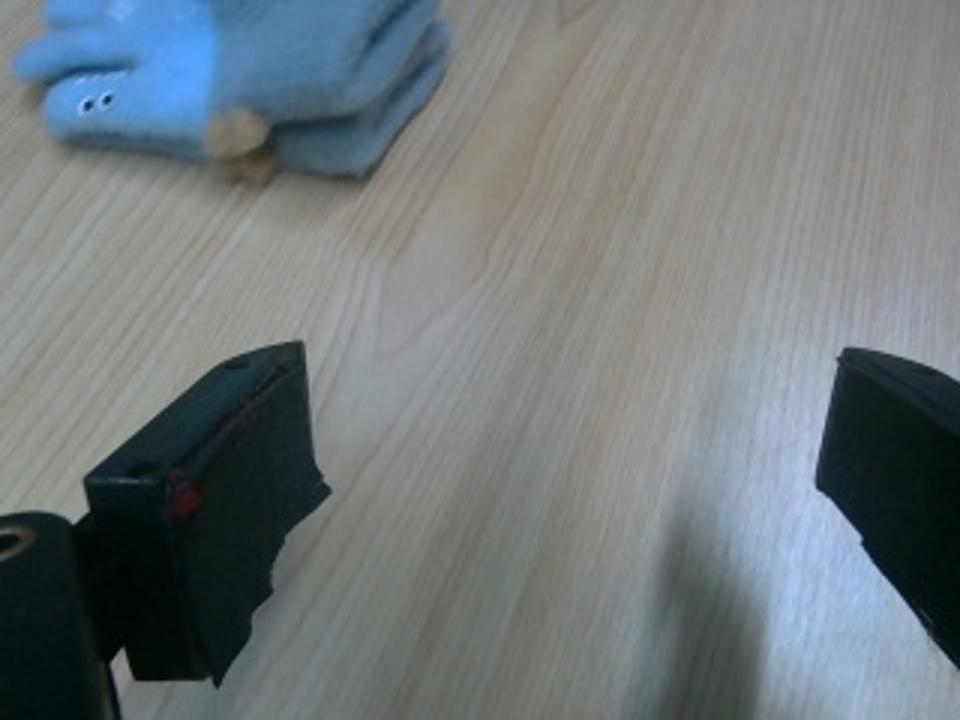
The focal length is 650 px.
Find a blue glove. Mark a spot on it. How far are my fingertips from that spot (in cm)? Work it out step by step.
Where the fingertips would meet: pixel (562, 403), depth ≈ 11.4 cm
Blue glove: pixel (247, 76), depth ≈ 16.1 cm
Forward = object depth − fingertip depth = 16.1 − 11.4 = 4.7 cm
Right of the fingertips ≈ -7.4 cm
Down from the fingertips ≈ -7.8 cm
Total distance = √(forward² + right² + down²) = √(4.7² + (-7.4)² + (-7.8)²) = 11.7 cm
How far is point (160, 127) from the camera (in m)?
0.174
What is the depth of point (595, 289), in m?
0.155
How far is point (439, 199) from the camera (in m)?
0.172
